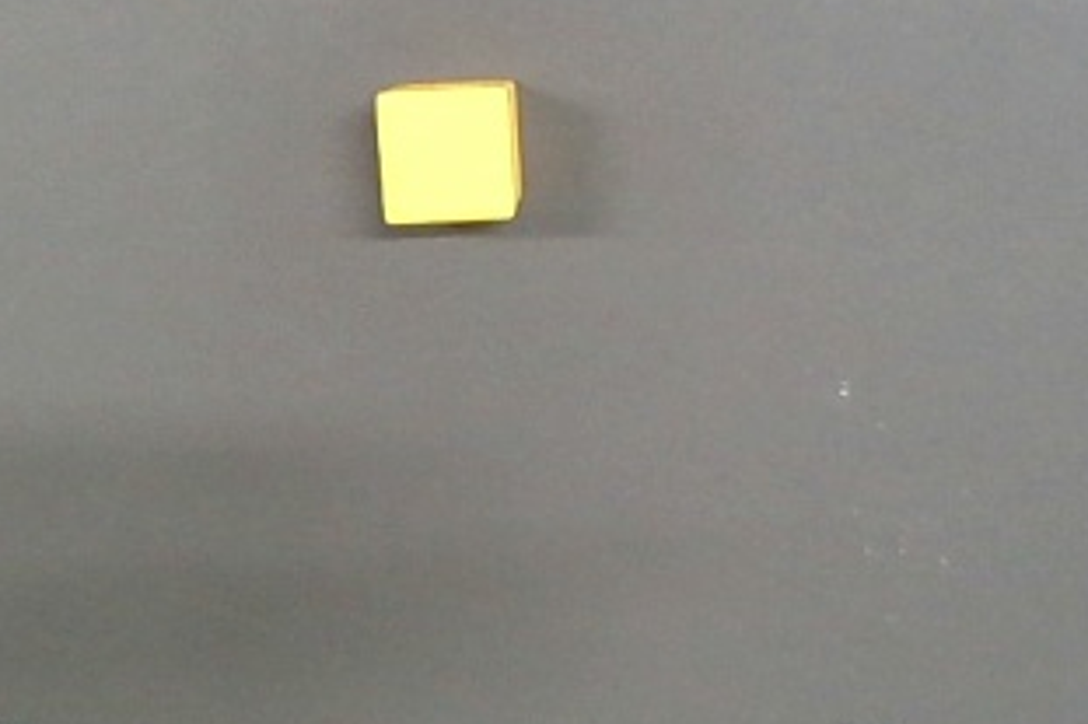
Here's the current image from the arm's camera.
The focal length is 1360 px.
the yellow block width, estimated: 2 in
